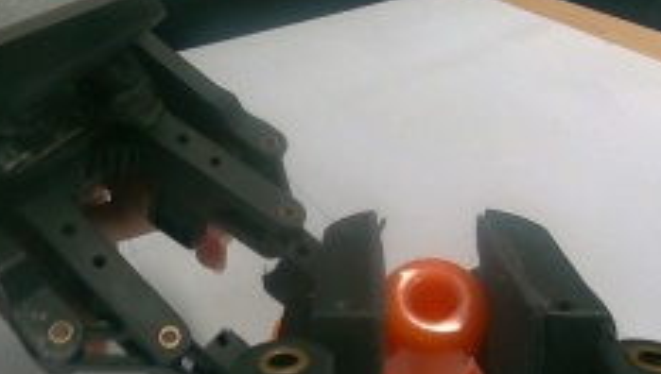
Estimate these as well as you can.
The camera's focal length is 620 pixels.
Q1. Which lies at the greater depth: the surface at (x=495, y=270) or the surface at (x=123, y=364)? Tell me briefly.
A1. That's the surface at (x=123, y=364).

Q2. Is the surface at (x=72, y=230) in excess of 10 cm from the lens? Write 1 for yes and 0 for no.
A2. 1

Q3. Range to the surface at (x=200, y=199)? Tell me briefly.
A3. About 17.0 cm.

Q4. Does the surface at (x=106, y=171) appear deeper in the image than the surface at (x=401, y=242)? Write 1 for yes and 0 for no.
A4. 0

